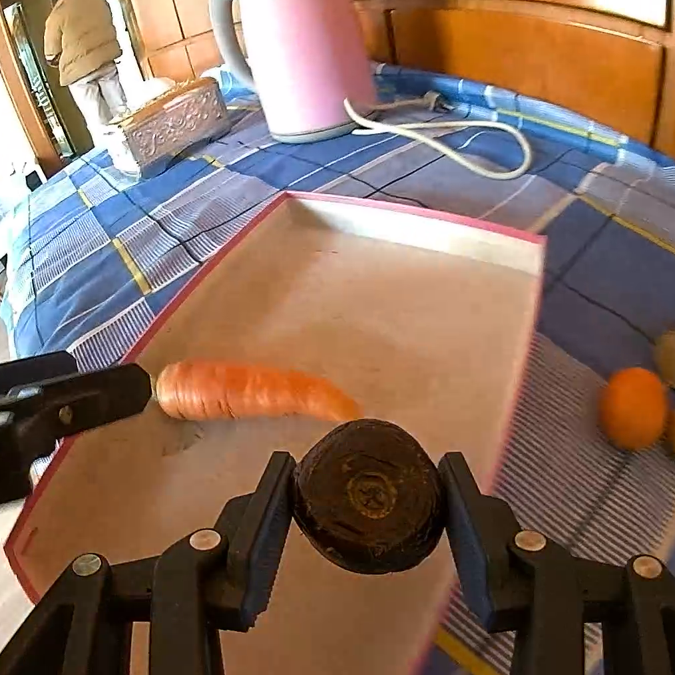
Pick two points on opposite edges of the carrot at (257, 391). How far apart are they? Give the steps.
Actual size ≈ 2.3 cm
Opposite edges: (257, 415), (258, 365)
Size in the image = √((258 - 257)² + (415 - 365)²) = 50 px
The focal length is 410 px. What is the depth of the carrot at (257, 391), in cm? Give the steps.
Depth = focal length × actual size / size in the image = 410 × 2.3 / 50 = 18.9 cm
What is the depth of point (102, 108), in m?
1.792
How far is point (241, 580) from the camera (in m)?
0.067
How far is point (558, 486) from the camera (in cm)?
16.3
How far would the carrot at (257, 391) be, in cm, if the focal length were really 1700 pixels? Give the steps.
Depth = focal length × actual size / size in the image = 1700 × 2.3 / 50 = 78.2 cm
